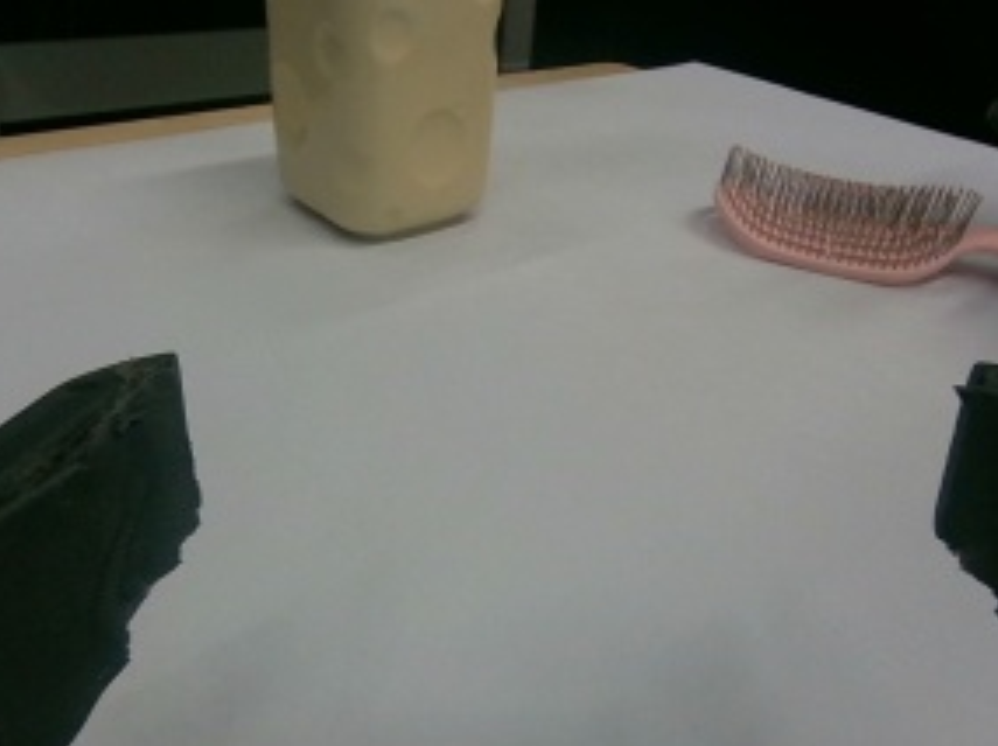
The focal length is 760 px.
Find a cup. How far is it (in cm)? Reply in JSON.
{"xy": [383, 15], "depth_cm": 28.9}
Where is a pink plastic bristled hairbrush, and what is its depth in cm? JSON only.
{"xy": [835, 225], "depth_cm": 36.6}
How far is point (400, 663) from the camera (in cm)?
16.9
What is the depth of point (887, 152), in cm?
53.5
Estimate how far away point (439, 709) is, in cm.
16.0
